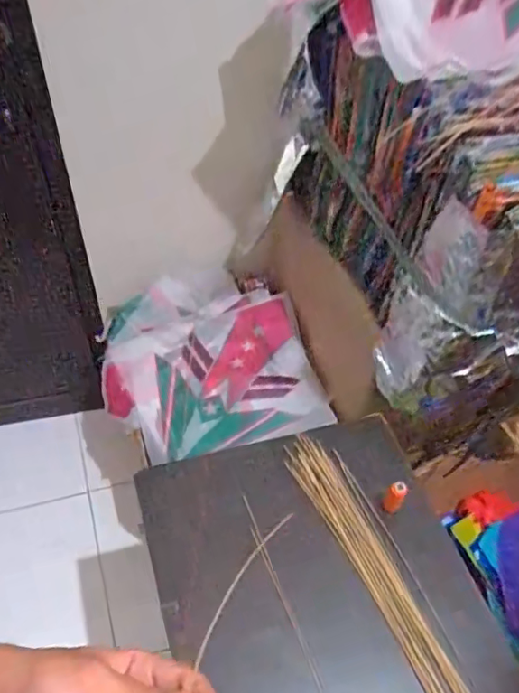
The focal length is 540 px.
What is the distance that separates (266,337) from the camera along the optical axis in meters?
1.26

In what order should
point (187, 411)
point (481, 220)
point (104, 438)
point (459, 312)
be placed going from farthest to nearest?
point (104, 438) > point (187, 411) > point (459, 312) > point (481, 220)

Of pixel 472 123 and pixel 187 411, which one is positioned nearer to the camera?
pixel 472 123

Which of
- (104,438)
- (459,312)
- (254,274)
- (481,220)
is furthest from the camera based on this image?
(104,438)

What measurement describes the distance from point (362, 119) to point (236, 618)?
0.78 metres

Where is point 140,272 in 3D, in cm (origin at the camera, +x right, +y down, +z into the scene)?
(-38.4, -21.7, 174.3)

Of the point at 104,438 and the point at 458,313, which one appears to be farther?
the point at 104,438

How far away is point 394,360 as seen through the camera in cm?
96.5

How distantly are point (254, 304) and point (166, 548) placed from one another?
0.72 meters

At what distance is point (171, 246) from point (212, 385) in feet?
1.86

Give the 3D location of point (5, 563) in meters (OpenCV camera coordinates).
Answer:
(-0.707, 0.602, 1.365)

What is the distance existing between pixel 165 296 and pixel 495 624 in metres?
1.11

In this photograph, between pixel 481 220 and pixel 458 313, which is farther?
pixel 458 313

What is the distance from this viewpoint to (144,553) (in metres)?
1.42

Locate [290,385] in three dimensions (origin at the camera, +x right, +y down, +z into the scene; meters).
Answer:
(0.063, 0.096, 1.206)

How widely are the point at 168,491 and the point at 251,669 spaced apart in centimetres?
28.1

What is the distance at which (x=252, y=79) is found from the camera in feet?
3.63

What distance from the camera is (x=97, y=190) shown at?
4.735 ft

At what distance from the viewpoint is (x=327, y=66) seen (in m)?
1.02

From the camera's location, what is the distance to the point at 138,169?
137.8cm

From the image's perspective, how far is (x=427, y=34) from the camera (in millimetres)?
842

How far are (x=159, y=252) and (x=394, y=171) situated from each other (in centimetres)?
91.9

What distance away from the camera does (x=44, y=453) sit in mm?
1597
